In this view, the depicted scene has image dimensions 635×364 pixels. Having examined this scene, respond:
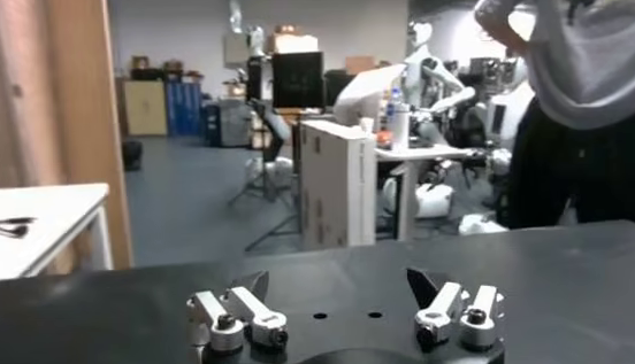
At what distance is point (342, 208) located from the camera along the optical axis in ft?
4.782

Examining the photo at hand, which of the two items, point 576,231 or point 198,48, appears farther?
point 198,48

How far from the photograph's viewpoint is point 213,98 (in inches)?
268.90

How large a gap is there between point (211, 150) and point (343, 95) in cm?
350.9

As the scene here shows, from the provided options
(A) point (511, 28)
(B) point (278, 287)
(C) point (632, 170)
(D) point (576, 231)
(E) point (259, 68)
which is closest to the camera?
(B) point (278, 287)

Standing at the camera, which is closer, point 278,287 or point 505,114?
point 278,287

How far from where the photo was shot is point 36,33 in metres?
1.722

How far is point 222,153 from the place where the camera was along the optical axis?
5704mm

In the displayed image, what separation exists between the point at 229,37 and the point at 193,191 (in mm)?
3719

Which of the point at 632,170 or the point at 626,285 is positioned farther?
the point at 632,170

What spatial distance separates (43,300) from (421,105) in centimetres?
281.0

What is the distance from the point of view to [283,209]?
327.2 centimetres

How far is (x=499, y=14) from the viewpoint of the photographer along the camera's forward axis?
121.8cm

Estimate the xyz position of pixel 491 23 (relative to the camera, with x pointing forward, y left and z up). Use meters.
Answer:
(1.246, -0.579, 0.527)

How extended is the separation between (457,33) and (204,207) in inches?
220.60

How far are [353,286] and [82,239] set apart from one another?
2078mm

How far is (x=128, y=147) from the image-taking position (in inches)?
185.62

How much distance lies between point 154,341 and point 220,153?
546.9 cm

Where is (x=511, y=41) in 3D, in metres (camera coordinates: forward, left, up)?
(1.217, -0.631, 0.456)

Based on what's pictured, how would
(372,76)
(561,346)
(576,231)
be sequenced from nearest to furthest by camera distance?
(561,346) < (576,231) < (372,76)

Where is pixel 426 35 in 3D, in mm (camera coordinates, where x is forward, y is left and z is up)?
(2917, -841, 1136)

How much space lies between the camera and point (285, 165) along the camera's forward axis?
3.767m

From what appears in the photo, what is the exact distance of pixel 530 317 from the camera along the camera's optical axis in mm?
463
